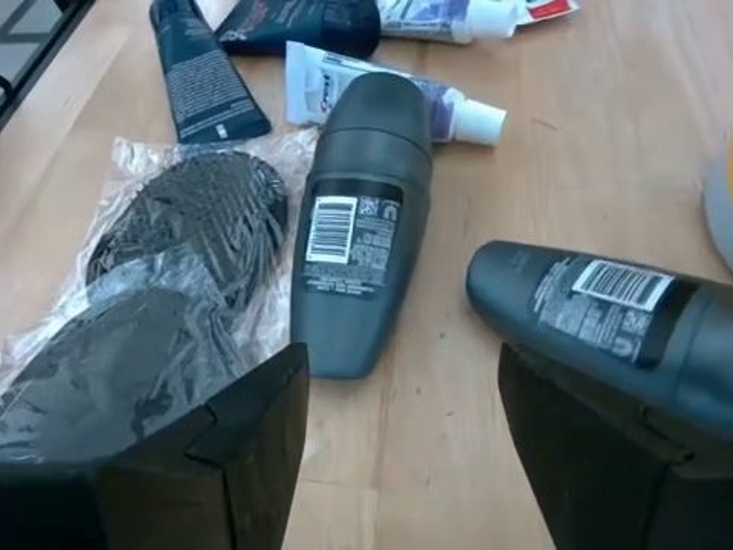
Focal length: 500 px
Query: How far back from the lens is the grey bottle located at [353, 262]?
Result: 16 centimeters
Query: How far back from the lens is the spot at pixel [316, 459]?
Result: 16 centimeters
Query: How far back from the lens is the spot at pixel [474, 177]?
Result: 21 centimeters
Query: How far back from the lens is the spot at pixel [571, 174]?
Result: 21 centimeters
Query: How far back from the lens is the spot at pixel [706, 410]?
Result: 12 centimeters
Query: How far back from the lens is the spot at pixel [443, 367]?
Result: 17 centimeters
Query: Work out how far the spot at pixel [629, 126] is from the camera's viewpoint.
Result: 22 centimeters
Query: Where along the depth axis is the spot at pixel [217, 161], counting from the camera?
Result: 22 centimeters
